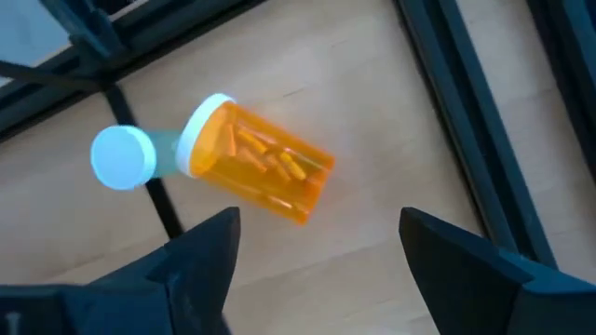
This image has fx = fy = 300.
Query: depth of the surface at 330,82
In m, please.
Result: roughly 0.161 meters
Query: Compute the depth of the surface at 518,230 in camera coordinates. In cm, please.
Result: roughly 13.6 centimeters
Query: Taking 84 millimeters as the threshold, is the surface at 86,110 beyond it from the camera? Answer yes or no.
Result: yes
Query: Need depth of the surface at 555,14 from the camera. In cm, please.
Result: roughly 12.8 centimeters
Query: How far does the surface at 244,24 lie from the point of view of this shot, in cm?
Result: roughly 16.7 centimeters
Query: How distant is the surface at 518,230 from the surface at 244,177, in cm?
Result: roughly 13.7 centimeters
